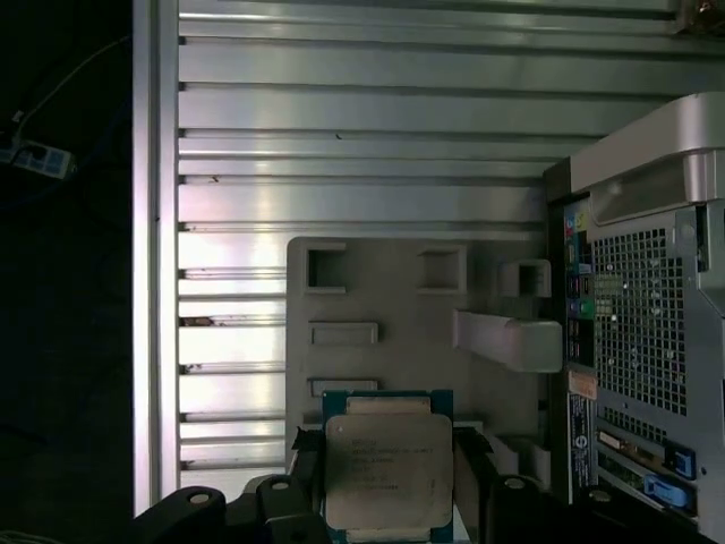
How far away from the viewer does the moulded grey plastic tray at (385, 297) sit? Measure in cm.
About 38.0 cm
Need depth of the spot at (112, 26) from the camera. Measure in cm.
About 115.9 cm
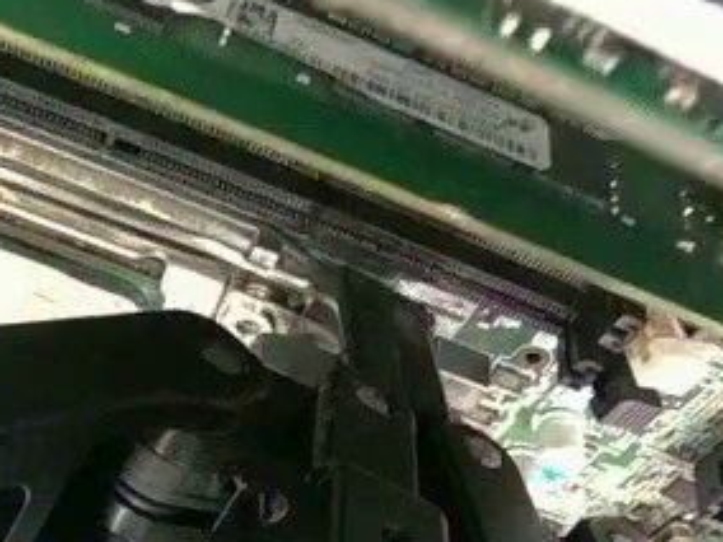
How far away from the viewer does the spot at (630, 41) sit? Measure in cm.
About 4.9 cm
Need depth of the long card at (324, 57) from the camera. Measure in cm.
About 11.0 cm
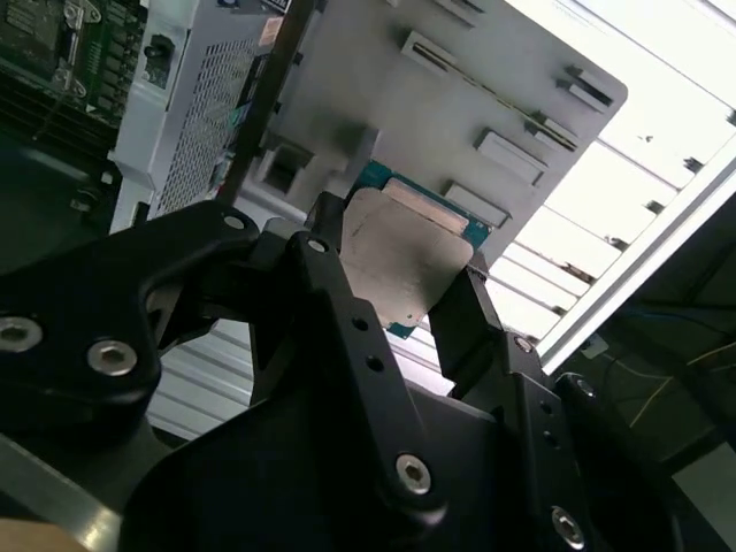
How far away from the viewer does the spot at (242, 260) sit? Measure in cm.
About 10.5 cm
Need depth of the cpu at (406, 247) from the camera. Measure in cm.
About 14.7 cm
